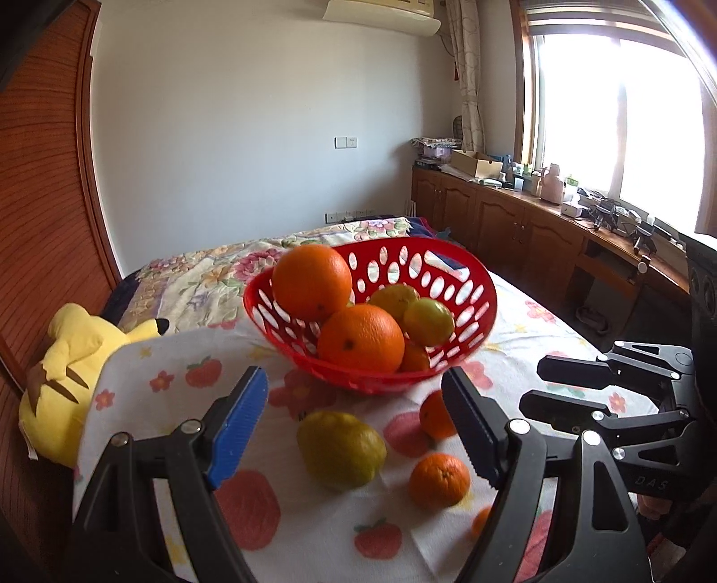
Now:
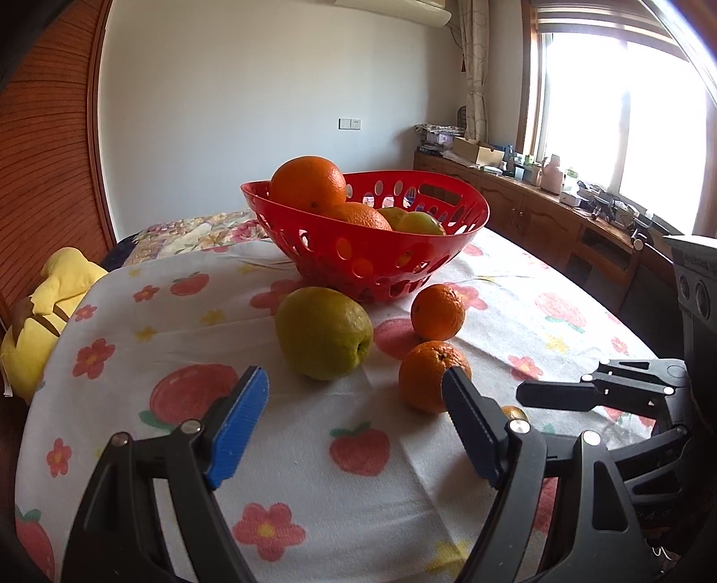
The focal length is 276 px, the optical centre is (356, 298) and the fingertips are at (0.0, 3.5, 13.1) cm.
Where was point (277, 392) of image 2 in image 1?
[305, 494]
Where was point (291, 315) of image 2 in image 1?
[314, 444]
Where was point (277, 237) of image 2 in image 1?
[285, 345]
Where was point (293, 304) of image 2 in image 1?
[314, 432]
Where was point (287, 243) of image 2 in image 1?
[296, 350]
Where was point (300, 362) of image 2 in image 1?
[324, 478]
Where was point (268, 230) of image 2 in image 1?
[276, 339]
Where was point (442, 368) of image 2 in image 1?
[445, 487]
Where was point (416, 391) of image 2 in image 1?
[423, 499]
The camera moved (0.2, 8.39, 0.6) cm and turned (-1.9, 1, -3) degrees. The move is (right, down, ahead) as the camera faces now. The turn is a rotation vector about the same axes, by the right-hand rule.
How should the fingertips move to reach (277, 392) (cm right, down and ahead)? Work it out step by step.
In image 1: (305, 494)
Lens distortion: too large to triangulate
Depth by eye ≈ 17.1 cm
Right of the camera ≈ -5.2 cm
Down from the camera ≈ 6.2 cm
From the fingertips = (right, down, depth) − fingertips = (-5.2, 6.2, 17.1) − (0.0, 3.5, 13.1) = (-5.2, 2.7, 4.0) cm
Would the fingertips close on that exact spot? no
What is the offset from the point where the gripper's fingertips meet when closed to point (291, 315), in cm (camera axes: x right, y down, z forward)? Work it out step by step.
In image 1: (314, 444)
Lens distortion: too large to triangulate
Depth by eye ≈ 16.5 cm
Right of the camera = (x − centre x) × depth / focal length = (291 − 356) × 16.5 / 276 = -3.9 cm
Down from the camera = (y − centre y) × depth / focal length = (315 − 298) × 16.5 / 276 = 1.0 cm
From the fingertips = (right, down, depth) − fingertips = (-3.9, 1.0, 16.5) − (0.0, 3.5, 13.1) = (-3.9, -2.5, 3.4) cm
Would the fingertips close on that exact spot? no
